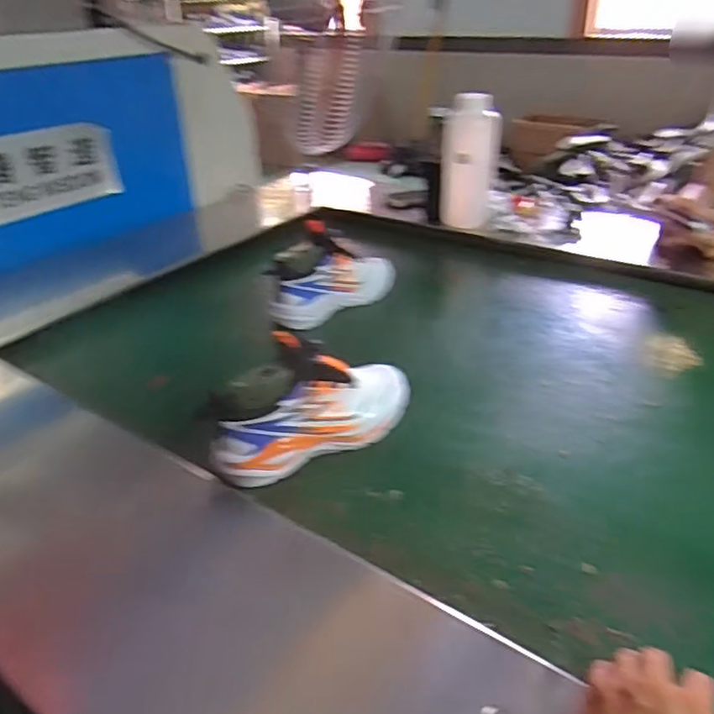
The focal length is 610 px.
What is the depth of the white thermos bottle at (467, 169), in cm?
127.1
